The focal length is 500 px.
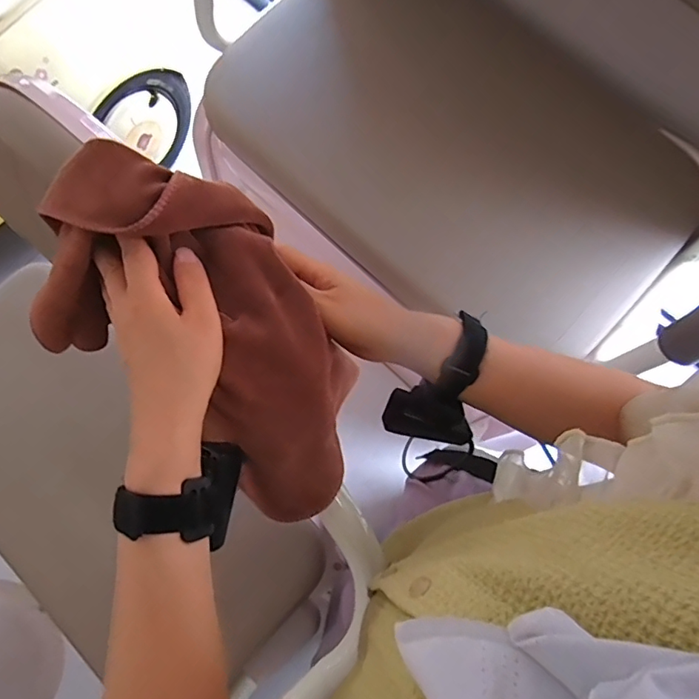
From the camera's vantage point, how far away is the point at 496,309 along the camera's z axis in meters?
1.06

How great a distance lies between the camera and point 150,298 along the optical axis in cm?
29.8

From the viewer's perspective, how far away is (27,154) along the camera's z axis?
0.35 meters

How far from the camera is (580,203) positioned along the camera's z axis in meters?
0.93

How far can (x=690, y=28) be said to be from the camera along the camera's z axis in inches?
27.40

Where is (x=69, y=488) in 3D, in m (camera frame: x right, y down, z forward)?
(-0.427, 0.211, 0.733)

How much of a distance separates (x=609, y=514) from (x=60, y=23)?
1320mm

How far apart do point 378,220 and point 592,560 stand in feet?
3.03

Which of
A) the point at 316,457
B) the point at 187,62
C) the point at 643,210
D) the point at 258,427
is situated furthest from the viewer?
the point at 187,62

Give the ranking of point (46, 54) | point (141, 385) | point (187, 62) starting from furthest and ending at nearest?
point (187, 62) > point (46, 54) > point (141, 385)

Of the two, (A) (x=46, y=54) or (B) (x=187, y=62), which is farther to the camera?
(B) (x=187, y=62)

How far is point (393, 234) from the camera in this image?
1.07 m

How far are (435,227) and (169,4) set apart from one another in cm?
90.6

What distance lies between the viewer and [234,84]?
0.93 m

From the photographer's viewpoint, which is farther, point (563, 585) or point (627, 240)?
point (627, 240)

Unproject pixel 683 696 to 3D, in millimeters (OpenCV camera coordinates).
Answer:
(91, 96, 143)

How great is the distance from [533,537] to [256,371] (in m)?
0.18

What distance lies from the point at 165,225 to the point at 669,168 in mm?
814

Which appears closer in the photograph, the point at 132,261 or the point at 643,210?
the point at 132,261

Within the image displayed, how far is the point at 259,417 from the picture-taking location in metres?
0.32

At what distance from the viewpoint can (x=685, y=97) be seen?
80.4 centimetres

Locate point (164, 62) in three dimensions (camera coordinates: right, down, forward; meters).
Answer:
(-0.478, -0.737, 1.282)

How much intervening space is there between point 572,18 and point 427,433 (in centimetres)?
76.7
